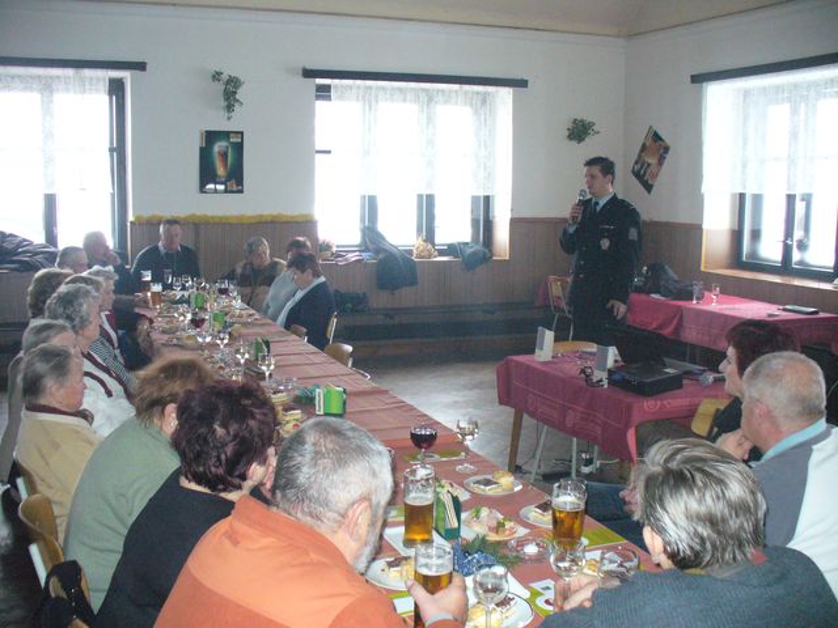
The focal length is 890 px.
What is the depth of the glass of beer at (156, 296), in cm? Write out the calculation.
Endpoints: (156, 282), (154, 308)
Physical span ≈ 18.2 cm
Span in pixels = √((156 - 154)² + (308 - 282)²) = 26 px
Depth = focal length · physical span / span in pixels = 890 · 18.2 / 26 = 623.0 cm
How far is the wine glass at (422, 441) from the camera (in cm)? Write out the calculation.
Endpoints: (423, 424), (423, 462)
Physical span ≈ 11.8 cm
Span in pixels = 462 - 424 = 38 px
Depth = focal length · physical span / span in pixels = 890 · 11.8 / 38 = 276.4 cm
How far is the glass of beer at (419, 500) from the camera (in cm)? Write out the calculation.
Endpoints: (418, 462), (418, 544)
Physical span ≈ 20.4 cm
Span in pixels = 544 - 462 = 82 px
Depth = focal length · physical span / span in pixels = 890 · 20.4 / 82 = 221.4 cm
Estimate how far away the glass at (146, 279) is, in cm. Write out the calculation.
Endpoints: (146, 269), (146, 293)
Physical span ≈ 18.9 cm
Span in pixels = 293 - 269 = 24 px
Depth = focal length · physical span / span in pixels = 890 · 18.9 / 24 = 700.9 cm
